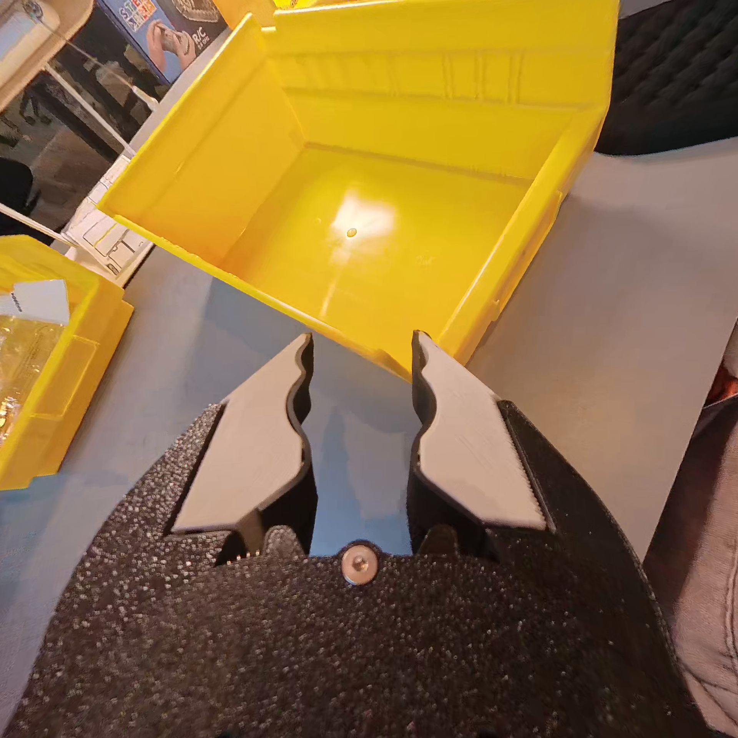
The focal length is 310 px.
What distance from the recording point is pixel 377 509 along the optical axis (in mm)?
201

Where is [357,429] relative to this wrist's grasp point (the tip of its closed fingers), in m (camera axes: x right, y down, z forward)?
(-0.008, 0.058, 0.071)

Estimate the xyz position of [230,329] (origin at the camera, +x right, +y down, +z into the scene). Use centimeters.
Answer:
(-13.3, -3.8, 29.7)

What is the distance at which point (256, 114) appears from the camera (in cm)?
29.4

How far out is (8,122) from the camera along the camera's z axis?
2978mm

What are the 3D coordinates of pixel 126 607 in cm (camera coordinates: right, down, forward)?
(-3.9, 3.9, 5.0)

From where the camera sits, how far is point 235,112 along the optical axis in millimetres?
281

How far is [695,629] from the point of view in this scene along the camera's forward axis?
0.14 m

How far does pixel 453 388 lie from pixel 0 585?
1.473 ft

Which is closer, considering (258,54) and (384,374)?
(384,374)

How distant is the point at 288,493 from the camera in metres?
0.07

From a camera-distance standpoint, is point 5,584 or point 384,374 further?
point 5,584

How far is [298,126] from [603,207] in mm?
299

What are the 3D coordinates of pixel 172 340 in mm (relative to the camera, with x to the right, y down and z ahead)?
(-201, -29, 317)

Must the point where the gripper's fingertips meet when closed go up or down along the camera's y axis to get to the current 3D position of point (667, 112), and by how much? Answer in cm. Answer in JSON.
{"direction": "up", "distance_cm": 15.3}

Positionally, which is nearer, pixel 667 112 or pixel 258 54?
pixel 667 112

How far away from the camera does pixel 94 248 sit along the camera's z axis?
1.299 ft

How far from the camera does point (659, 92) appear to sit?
0.21 m

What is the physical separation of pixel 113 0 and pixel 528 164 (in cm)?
63.5

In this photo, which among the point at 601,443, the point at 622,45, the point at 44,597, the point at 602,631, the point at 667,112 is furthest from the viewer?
the point at 44,597

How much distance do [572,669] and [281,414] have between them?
0.08m

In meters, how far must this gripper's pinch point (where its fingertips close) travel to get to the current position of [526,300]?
0.13

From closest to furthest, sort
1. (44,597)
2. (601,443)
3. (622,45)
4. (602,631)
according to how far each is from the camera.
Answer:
1. (602,631)
2. (601,443)
3. (622,45)
4. (44,597)

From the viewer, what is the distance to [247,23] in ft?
0.84

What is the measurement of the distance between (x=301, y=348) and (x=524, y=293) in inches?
6.74

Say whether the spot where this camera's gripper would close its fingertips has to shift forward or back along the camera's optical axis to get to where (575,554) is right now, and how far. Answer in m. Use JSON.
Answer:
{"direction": "back", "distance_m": 0.095}

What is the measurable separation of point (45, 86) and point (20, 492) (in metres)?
1.95
